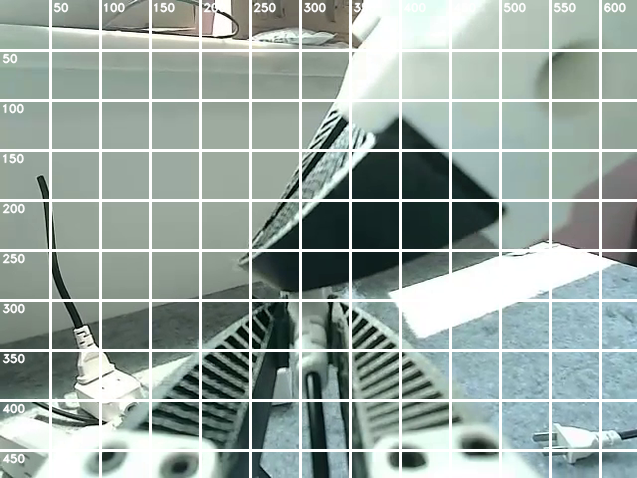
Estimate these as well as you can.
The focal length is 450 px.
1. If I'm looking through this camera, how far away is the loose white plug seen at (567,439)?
296 mm.
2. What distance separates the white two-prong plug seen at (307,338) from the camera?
117 mm.
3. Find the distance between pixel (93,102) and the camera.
389 mm.
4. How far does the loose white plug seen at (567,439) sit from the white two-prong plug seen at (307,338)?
267 mm.
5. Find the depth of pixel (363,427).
81 mm.
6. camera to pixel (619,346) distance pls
426 mm.
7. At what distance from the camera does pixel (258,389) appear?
99 mm.
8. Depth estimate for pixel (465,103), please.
78 mm.
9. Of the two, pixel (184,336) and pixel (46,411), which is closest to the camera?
Pixel (46,411).
